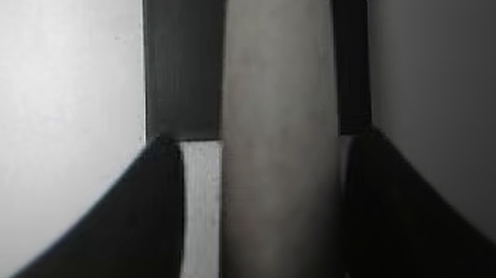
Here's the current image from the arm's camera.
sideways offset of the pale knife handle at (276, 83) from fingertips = 1 mm to the right.
